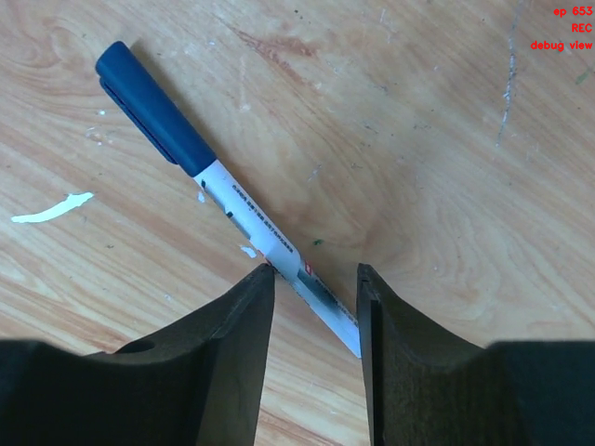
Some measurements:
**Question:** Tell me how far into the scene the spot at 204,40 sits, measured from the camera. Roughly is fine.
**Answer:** 12 centimeters

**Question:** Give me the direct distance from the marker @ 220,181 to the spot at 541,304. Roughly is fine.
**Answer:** 13 centimeters

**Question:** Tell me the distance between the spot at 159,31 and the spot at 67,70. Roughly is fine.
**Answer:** 3 centimeters

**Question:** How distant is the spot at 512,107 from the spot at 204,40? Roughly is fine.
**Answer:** 10 centimeters

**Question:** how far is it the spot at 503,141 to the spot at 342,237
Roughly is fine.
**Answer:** 6 centimeters

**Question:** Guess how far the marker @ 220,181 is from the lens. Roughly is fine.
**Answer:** 13 centimeters

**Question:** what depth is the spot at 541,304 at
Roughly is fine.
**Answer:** 15 centimeters

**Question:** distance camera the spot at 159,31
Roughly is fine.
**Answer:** 12 centimeters

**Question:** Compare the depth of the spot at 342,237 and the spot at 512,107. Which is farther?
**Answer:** The spot at 342,237

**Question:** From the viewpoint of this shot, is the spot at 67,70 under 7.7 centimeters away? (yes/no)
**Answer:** No

